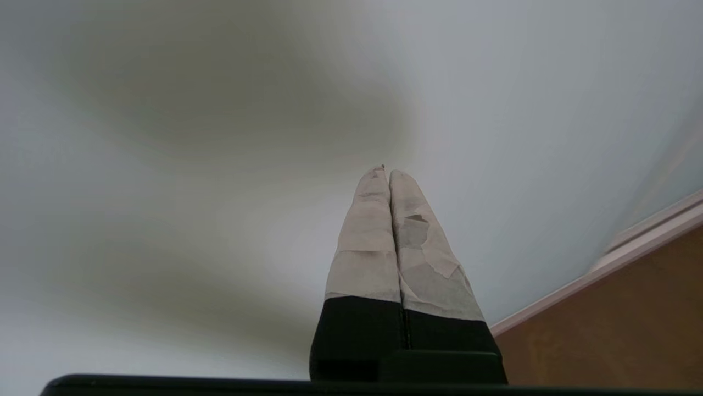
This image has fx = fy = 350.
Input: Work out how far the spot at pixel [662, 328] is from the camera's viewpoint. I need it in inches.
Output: ~32.9 inches
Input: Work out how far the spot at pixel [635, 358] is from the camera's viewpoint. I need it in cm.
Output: ~81.4 centimeters
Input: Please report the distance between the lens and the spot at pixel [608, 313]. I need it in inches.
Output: ~34.4 inches
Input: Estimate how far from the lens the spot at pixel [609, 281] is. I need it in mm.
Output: ~911 millimeters
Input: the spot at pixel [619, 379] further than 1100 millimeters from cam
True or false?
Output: False
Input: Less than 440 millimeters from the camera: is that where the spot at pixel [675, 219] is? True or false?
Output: False
